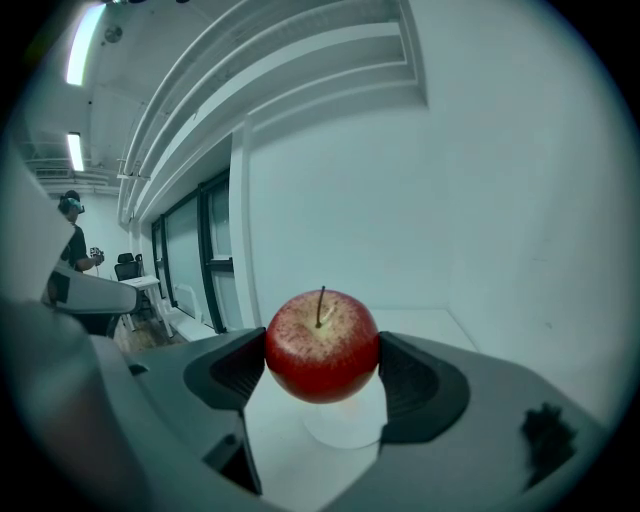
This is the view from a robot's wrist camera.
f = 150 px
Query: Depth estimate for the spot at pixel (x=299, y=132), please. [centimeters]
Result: 61.0 cm
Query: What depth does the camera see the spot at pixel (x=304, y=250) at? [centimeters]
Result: 65.9 cm
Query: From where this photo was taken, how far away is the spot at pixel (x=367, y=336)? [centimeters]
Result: 8.0 cm
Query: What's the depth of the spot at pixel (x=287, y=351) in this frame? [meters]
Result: 0.072 m
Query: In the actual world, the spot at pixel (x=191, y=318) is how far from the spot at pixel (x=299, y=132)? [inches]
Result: 96.8 in
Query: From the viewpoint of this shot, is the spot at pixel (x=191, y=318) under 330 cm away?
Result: Yep
